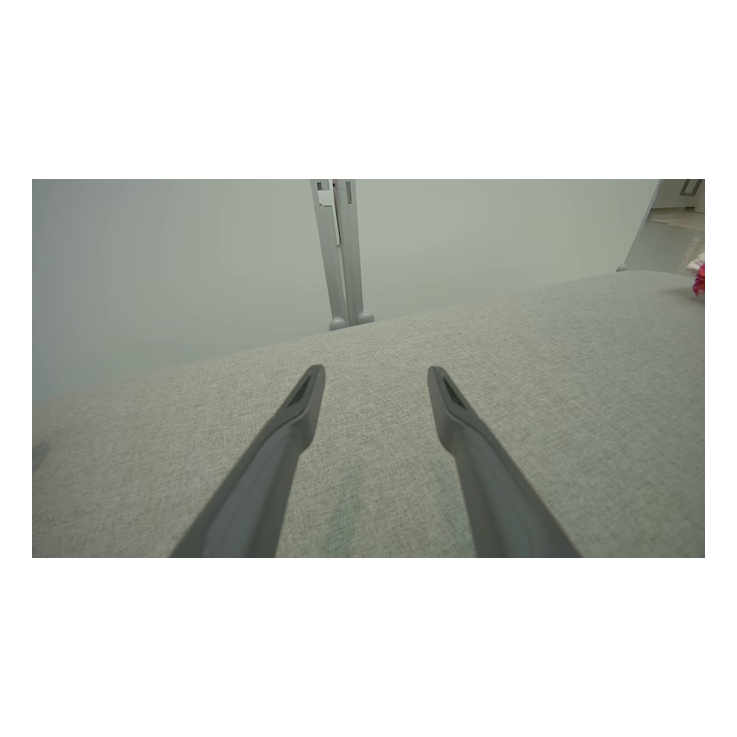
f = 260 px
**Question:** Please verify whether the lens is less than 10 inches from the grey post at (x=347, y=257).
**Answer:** no

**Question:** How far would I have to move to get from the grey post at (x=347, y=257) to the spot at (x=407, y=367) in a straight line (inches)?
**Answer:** They're about 15.5 inches apart.

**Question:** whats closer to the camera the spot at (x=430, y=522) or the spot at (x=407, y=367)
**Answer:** The spot at (x=430, y=522) is closest.

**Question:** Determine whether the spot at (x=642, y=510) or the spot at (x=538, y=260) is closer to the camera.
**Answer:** That would be the spot at (x=642, y=510).

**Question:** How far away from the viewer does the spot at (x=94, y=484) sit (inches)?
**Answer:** Approximately 5.5 inches.

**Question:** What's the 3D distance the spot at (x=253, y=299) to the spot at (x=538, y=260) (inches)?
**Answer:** Straight line: 29.2 inches.

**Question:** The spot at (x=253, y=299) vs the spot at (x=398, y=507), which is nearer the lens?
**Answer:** The spot at (x=398, y=507) is in front.

